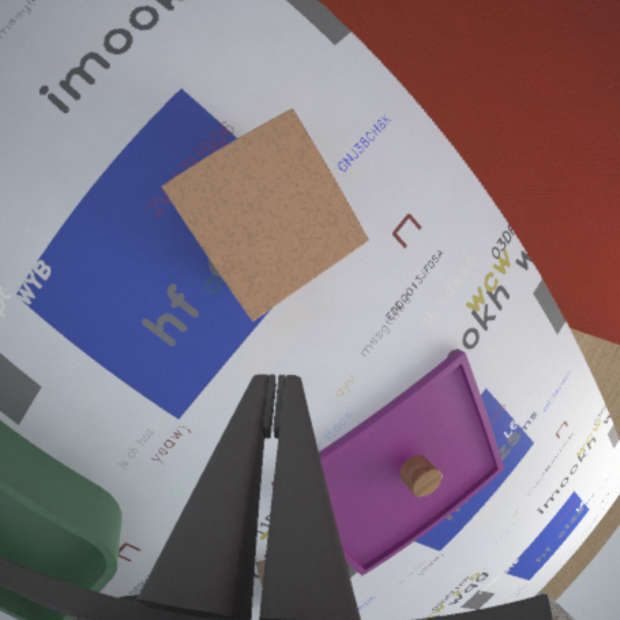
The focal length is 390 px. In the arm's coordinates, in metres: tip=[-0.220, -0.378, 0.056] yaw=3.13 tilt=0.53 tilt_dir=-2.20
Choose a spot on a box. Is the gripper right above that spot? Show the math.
Box: pixel (267, 213)
Spot straight below the gripper: (223, 283)
Error right in the picture: about 0.013 m
Error up in the picture: about 0.044 m
Picture right, in the arm's axes = (cos(yaw), sin(yaw)) = (cos(3.13), sin(3.13)) = (-1.000, 0.012)
Picture up, in the arm's axes = (-sin(yaw), cos(yaw)) = (-0.012, -1.000)
Move = error right * picture right + error up * picture up = 0.013 * (-1.000, 0.012) + 0.044 * (-0.012, -1.000) = (-0.014, -0.044) m
Goal = tip + move = (-0.220, -0.378) + (-0.014, -0.044) = (-0.234, -0.422) m
Distance to move = sqrt((-0.014)^2 + (-0.044)^2) = 0.046 m
Lined up (within 0.02 m)? 0.046 >= 0.02, so no
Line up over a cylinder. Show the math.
Cylinder: pixel (420, 476)
Spot straight below the gripper: (223, 283)
Error right in the picture: about 0.151 m
Error up in the picture: about -0.169 m
Picture right, in the arm's axes = (cos(yaw), sin(yaw)) = (cos(3.13), sin(3.13)) = (-1.000, 0.012)
Picture up, in the arm's axes = (-sin(yaw), cos(yaw)) = (-0.012, -1.000)
Move = error right * picture right + error up * picture up = 0.151 * (-1.000, 0.012) + (-0.169) * (-0.012, -1.000) = (-0.149, 0.171) m
Goal = tip + move = (-0.220, -0.378) + (-0.149, 0.171) = (-0.369, -0.207) m
Distance to move = sqrt((-0.149)^2 + 0.171^2) = 0.227 m
Lined up to begin with (within 0.02 m)? 0.227 >= 0.02, so no
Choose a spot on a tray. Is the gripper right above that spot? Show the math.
Tray: pixel (397, 436)
Spot straight below the gripper: (223, 283)
Error right in the picture: about 0.138 m
Error up in the picture: about -0.139 m
Picture right, in the arm's axes = (cos(yaw), sin(yaw)) = (cos(3.13), sin(3.13)) = (-1.000, 0.012)
Picture up, in the arm's axes = (-sin(yaw), cos(yaw)) = (-0.012, -1.000)
Move = error right * picture right + error up * picture up = 0.138 * (-1.000, 0.012) + (-0.139) * (-0.012, -1.000) = (-0.136, 0.141) m
Goal = tip + move = (-0.220, -0.378) + (-0.136, 0.141) = (-0.356, -0.237) m
Distance to move = sqrt((-0.136)^2 + 0.141^2) = 0.196 m
Lined up (within 0.02 m)? 0.196 >= 0.02, so no
